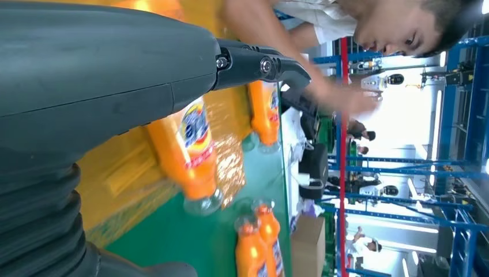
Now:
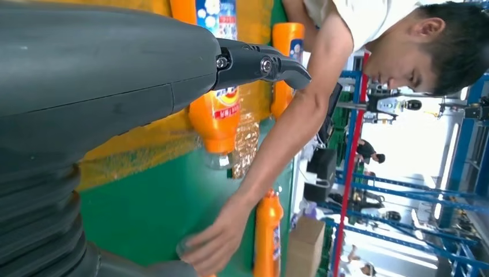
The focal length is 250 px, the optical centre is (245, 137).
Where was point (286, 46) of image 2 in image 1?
hidden
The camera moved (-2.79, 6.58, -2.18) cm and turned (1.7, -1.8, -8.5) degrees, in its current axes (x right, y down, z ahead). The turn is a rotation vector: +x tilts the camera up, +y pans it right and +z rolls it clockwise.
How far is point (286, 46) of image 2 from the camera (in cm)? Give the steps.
Same point in image 1: hidden, so can't triangulate
Depth ≈ 56.1 cm
